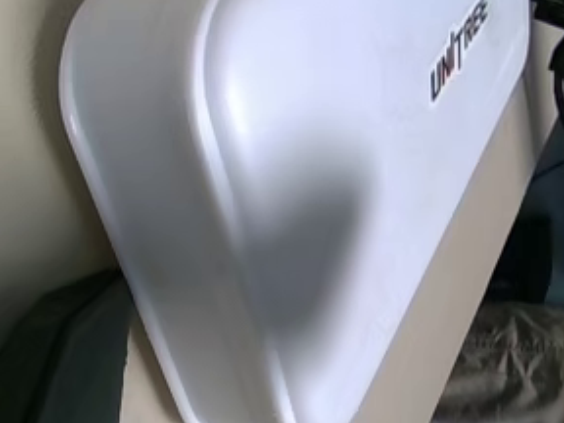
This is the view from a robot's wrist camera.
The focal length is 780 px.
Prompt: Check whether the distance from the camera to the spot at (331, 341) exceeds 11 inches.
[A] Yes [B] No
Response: B

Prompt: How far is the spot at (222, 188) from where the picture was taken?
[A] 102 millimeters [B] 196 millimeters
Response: A

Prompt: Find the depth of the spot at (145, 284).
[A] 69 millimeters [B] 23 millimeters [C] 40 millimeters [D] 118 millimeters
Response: D

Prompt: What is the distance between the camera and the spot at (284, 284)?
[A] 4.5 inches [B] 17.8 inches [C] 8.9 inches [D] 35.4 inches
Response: A

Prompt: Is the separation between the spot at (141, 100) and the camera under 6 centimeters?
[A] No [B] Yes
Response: A

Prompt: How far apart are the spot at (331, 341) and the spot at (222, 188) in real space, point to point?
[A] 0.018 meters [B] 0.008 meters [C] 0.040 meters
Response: C

